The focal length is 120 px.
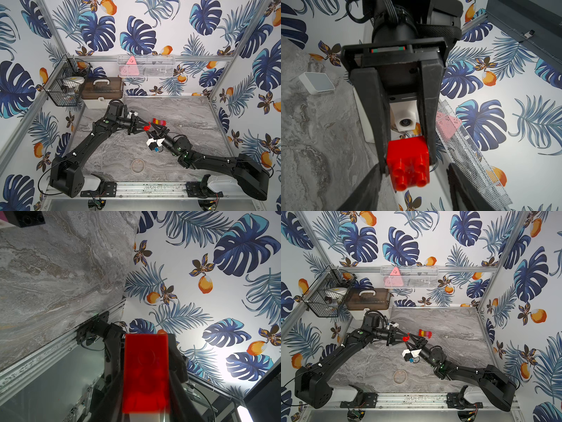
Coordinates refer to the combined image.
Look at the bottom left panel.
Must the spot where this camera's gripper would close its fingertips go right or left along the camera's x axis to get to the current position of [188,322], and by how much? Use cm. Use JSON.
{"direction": "right", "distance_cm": 28.6}

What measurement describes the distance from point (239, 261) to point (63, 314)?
2.495 feet

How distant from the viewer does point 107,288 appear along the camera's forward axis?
0.521m

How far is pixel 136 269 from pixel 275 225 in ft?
2.145

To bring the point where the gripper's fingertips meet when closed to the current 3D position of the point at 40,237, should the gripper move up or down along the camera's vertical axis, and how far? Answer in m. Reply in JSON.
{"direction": "up", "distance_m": 0.187}

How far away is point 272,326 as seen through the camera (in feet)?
1.870

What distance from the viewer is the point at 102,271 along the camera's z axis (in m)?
0.446

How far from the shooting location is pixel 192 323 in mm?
702

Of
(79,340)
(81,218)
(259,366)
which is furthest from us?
(259,366)

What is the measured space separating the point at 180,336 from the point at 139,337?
0.720 meters

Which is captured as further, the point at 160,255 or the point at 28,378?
the point at 160,255

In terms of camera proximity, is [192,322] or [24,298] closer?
[24,298]

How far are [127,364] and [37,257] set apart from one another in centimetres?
28.2

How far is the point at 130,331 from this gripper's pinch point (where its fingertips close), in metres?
0.778

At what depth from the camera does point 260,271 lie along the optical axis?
20.29 inches

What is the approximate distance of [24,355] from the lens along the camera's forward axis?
0.305m

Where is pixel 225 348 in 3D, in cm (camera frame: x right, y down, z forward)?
(50.8, 17.6, 68.1)

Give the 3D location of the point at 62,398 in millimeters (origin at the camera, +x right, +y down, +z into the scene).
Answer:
(-342, 335, 554)

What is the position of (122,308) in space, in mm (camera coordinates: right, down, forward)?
(-119, -56, 806)

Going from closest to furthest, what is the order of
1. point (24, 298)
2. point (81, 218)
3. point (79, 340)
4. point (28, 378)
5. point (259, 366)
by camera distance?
point (24, 298), point (81, 218), point (28, 378), point (79, 340), point (259, 366)

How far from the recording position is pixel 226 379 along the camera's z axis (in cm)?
74.0

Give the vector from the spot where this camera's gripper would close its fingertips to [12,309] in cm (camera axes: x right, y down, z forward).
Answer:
(-25.1, -5.8, 14.3)

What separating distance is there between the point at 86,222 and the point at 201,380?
969 mm

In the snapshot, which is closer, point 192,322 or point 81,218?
point 81,218

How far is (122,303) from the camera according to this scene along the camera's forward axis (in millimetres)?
780

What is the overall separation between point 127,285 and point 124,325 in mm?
274

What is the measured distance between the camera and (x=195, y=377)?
31.64 inches
